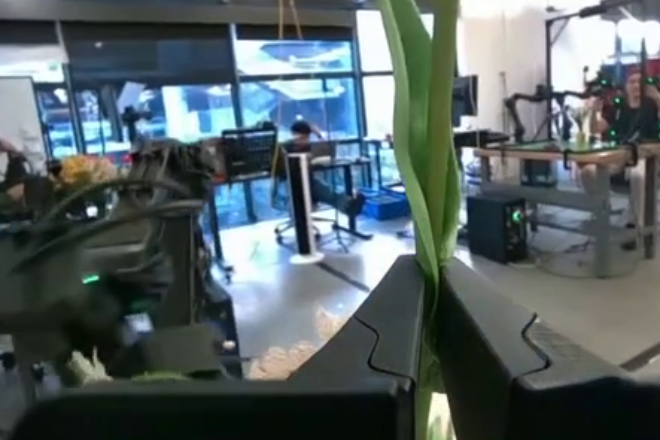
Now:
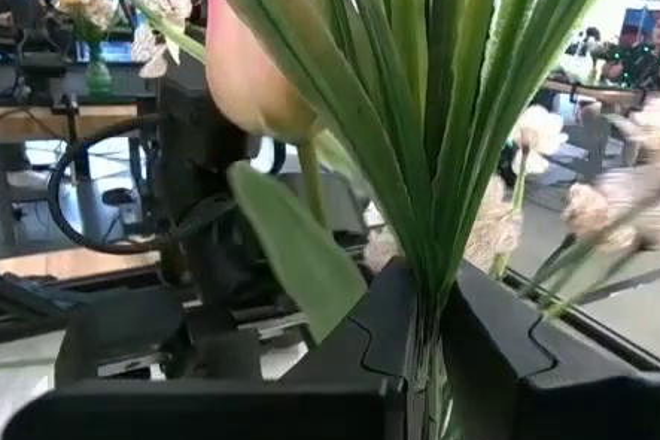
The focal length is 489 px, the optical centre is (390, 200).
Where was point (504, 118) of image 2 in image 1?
moved
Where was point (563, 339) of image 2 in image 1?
on the gripper
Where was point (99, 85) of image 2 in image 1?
hidden
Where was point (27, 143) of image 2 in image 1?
hidden
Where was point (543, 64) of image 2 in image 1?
moved
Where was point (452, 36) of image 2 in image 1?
moved
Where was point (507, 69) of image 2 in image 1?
moved
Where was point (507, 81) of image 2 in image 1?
moved
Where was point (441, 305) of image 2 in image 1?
on the gripper
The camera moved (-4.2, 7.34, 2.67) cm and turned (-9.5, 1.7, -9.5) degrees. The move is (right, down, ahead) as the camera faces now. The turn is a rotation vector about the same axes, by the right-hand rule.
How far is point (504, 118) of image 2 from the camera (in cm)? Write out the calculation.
Match in image 1: it moved, so can't triangulate
Estimated depth ≈ 8.9 cm
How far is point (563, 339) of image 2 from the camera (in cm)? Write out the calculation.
Match in image 1: it moves with the camera, so can't triangulate
Estimated depth ≈ 6.8 cm
